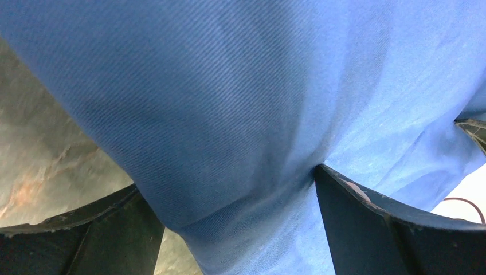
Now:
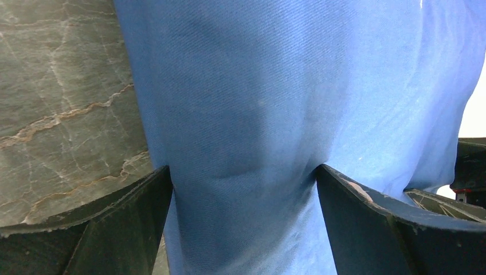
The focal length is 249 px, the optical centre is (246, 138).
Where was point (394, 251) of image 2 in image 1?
on the gripper
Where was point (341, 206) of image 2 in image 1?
on the gripper
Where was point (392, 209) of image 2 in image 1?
on the gripper
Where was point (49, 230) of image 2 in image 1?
on the gripper
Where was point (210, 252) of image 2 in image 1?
out of view
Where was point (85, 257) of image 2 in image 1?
on the gripper
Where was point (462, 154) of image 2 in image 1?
out of view
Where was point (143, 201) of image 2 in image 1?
on the gripper
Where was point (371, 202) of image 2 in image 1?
on the gripper
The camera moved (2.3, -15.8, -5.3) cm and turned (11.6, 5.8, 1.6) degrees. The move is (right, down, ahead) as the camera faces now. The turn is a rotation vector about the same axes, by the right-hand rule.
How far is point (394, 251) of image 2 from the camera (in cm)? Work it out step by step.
In image 1: it moves with the camera, so can't triangulate
Depth: about 7.0 cm
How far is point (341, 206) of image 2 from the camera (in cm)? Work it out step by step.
In image 1: it moves with the camera, so can't triangulate
Depth: about 10.8 cm
